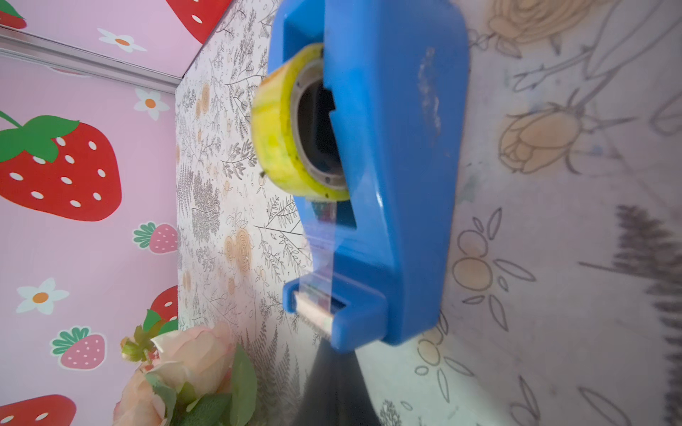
If you numbered the bouquet and the blue tape dispenser from right to left, which would get number 1: the bouquet or the blue tape dispenser?
Options: the blue tape dispenser | the bouquet
the blue tape dispenser
If the gripper closed right now aiming at the bouquet, on which side of the gripper, from the camera's view, would the bouquet be left behind, right or left?
Options: left | right
left
Dragging both straight at the camera, does the blue tape dispenser reach it after the bouquet?
Options: yes | no
no
Under the rule 'ignore the bouquet unless it is the farther of it and the blue tape dispenser from the lens', is the bouquet ignored?
Options: no | yes
no
